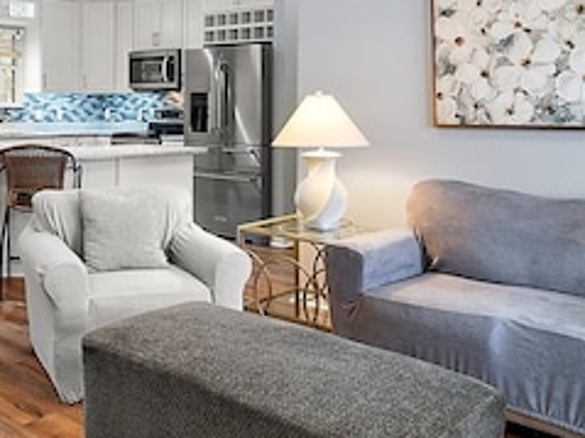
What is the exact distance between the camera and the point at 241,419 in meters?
1.89

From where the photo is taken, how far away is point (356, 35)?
4019 millimetres

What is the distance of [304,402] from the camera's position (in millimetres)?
1855

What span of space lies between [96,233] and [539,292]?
186cm

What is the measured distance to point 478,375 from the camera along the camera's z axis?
9.72ft

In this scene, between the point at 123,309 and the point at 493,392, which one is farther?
the point at 123,309

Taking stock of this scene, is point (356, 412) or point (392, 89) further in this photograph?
point (392, 89)

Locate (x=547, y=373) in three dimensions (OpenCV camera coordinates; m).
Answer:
(0.83, 0.51, 2.86)

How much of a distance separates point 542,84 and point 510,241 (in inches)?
30.4

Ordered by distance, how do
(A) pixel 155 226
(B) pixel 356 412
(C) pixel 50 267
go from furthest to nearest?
1. (A) pixel 155 226
2. (C) pixel 50 267
3. (B) pixel 356 412

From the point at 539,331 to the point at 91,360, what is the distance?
1.59m

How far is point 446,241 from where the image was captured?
11.6 feet

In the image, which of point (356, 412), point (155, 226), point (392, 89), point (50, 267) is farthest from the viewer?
point (392, 89)

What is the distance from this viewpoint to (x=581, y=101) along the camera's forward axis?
3552mm

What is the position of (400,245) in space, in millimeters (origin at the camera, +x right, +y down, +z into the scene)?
(441, 98, 3416)

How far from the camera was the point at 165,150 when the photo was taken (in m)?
5.25

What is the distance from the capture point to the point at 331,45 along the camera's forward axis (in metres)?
4.08

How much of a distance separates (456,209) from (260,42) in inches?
112

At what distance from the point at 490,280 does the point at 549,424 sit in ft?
2.33

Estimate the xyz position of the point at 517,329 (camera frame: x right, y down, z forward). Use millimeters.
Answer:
(760, 367, 2900)

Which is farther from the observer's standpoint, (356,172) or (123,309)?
(356,172)

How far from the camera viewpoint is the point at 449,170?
3.89m

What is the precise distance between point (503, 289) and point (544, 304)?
8.7 inches
